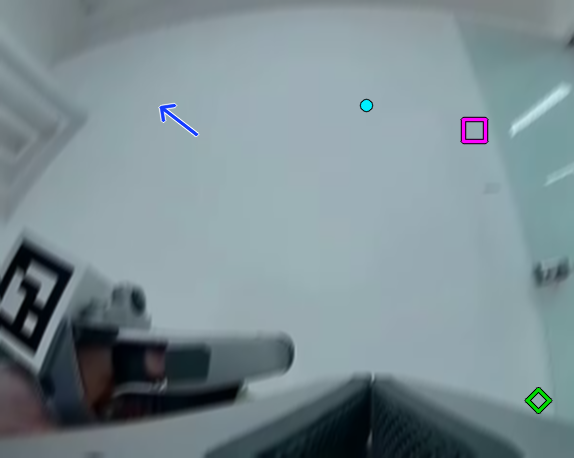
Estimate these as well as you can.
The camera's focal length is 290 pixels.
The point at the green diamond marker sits 31.4 in from the camera.
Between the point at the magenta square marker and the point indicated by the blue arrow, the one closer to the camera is the point at the magenta square marker.
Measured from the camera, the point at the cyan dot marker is 46.1 in away.
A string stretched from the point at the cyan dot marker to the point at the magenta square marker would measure 20.0 in.
